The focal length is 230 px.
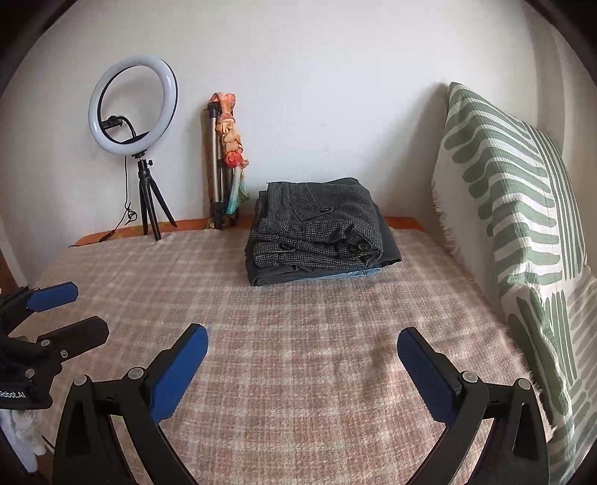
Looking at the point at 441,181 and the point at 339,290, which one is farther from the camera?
the point at 441,181

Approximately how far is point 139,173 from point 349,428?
629mm

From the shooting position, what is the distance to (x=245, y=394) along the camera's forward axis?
21.4 centimetres

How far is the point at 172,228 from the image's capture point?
21.64 inches

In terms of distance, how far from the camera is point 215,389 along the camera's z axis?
21.5 cm

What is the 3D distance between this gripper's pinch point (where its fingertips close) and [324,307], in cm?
20.3

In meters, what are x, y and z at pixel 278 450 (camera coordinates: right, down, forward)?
(-0.022, 0.185, 0.163)

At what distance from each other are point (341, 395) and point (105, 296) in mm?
440

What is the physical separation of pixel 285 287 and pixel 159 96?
0.561 meters

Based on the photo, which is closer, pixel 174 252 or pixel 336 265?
pixel 336 265

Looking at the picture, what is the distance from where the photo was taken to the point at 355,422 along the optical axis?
0.186m

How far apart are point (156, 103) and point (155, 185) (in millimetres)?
223

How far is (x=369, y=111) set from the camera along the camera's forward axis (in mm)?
456

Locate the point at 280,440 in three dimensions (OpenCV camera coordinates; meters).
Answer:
(-0.021, 0.179, 0.172)

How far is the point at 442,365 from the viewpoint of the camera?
7.1 cm

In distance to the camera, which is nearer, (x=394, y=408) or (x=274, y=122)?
(x=394, y=408)

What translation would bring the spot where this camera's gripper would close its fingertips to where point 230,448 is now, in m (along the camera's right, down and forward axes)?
(-0.070, 0.151, 0.030)

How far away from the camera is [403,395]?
0.680 feet

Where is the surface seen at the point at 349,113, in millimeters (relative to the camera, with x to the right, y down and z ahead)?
(114, -341, 459)

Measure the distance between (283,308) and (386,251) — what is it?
0.178m

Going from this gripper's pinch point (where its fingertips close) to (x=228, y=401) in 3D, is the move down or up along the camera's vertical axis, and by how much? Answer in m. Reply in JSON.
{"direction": "down", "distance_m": 0.120}

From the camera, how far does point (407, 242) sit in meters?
0.482

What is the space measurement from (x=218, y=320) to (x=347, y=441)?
229mm

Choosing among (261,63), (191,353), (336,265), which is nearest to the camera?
(191,353)

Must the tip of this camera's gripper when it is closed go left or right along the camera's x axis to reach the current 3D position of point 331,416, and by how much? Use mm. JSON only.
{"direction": "right", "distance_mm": 30}

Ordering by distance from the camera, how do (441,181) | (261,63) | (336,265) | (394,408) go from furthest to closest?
(441,181), (261,63), (336,265), (394,408)

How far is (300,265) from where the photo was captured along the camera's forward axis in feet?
1.110
